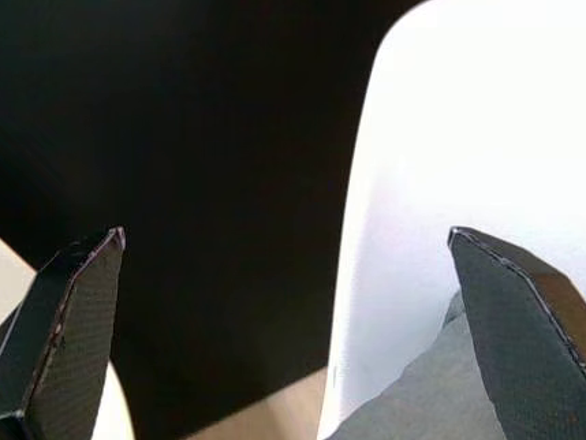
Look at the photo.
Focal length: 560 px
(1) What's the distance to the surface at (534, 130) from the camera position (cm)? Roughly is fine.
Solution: ~40 cm
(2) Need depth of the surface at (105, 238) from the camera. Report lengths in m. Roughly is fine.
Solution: ~0.10 m
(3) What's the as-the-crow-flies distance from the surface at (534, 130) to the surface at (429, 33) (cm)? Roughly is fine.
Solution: ~10 cm
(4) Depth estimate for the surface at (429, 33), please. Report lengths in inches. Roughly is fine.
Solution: ~16 in
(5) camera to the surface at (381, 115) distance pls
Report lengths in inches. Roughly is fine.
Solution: ~17 in
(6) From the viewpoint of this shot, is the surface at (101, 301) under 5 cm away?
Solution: no
